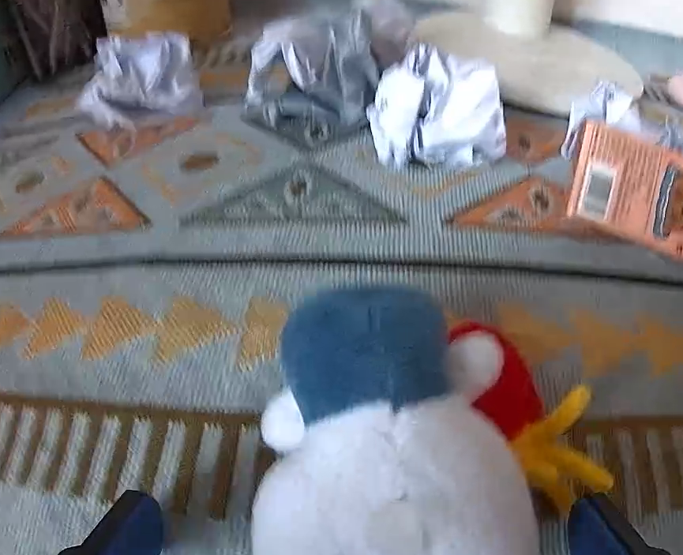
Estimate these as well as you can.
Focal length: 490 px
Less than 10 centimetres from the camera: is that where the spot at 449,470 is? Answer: Yep.
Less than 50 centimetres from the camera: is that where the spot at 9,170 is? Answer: Yep.
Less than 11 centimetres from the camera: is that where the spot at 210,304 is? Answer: Nope.
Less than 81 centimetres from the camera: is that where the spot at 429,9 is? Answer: Yep.
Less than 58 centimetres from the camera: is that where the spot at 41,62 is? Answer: Yep.
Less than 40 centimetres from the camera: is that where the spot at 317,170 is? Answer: Yep.
